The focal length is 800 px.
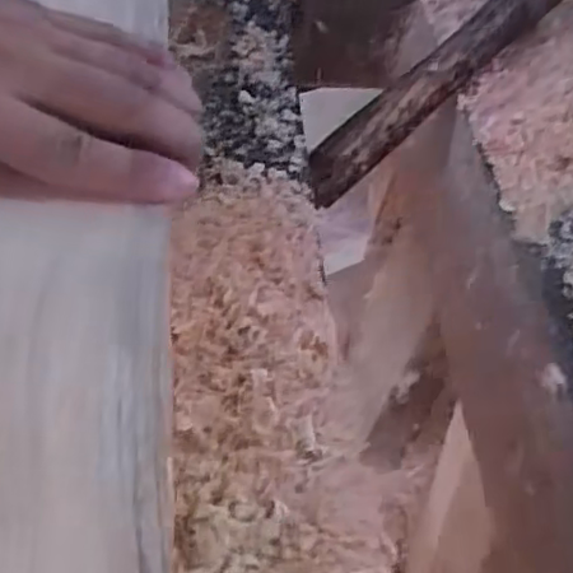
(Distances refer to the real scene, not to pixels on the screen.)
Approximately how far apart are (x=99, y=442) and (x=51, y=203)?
0.307 ft

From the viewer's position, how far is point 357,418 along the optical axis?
0.733 meters

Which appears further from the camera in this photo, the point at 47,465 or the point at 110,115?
the point at 110,115

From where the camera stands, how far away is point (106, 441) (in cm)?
22.6

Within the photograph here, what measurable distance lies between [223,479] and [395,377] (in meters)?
0.419

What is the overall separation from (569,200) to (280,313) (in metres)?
0.167

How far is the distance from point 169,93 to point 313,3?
0.709 feet

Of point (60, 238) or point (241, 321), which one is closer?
point (60, 238)

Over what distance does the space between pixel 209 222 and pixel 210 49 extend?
0.126m

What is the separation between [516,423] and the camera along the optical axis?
39.2 cm

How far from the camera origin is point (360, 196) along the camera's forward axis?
2.616 ft

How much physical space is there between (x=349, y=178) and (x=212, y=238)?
0.111 meters

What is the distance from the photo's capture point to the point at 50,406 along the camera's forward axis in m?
0.230

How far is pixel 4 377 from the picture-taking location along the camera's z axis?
233 millimetres

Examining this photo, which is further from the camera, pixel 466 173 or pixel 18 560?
pixel 466 173

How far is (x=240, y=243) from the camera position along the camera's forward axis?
1.152ft

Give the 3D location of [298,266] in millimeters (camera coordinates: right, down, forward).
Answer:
(5, -9, 353)

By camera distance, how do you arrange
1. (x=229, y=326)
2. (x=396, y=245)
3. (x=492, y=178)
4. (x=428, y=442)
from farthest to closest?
(x=428, y=442) → (x=396, y=245) → (x=492, y=178) → (x=229, y=326)

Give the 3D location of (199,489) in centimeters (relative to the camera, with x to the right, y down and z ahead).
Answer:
(-3.1, 7.0, 28.2)

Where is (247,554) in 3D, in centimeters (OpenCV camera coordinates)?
(-1.3, 8.7, 26.8)

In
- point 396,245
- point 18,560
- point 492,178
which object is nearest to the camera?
point 18,560

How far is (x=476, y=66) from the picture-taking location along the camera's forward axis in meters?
0.429

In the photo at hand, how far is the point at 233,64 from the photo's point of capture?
430 mm
